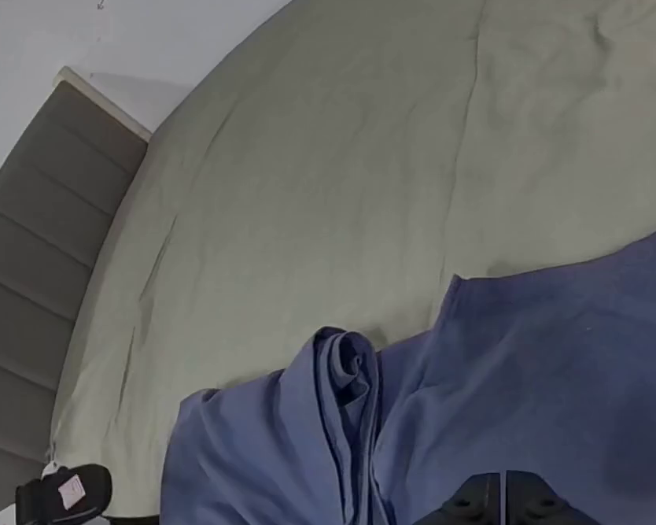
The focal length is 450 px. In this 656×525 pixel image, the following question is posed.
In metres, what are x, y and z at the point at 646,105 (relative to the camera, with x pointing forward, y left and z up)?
(0.205, -0.177, 0.099)

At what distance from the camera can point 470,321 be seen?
21.1 cm

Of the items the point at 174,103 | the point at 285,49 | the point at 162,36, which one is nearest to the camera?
the point at 285,49

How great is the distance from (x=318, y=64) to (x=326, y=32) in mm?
111

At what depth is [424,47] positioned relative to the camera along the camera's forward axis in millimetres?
411

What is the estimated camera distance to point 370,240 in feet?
1.039

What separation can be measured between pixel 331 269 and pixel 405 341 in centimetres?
10.6

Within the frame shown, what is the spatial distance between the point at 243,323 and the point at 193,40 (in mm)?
1048

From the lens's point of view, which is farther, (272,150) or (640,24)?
(272,150)

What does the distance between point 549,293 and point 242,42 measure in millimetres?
1130

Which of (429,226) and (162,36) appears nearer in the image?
(429,226)

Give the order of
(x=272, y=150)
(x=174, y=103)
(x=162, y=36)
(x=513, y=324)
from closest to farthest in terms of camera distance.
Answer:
(x=513, y=324)
(x=272, y=150)
(x=162, y=36)
(x=174, y=103)

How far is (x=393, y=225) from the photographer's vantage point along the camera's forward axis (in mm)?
306

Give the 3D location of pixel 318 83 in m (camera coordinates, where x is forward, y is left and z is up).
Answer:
(0.542, 0.023, 0.221)

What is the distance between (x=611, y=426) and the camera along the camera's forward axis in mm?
138

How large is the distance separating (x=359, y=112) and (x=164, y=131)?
0.966 metres

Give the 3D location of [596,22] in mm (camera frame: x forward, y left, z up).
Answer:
(267, -186, 192)

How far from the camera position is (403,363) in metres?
0.233

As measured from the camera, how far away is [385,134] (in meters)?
0.371

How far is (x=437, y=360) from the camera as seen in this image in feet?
0.690

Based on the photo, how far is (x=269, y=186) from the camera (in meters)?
0.478

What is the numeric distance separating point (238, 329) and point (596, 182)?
11.98 inches

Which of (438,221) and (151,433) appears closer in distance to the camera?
(438,221)
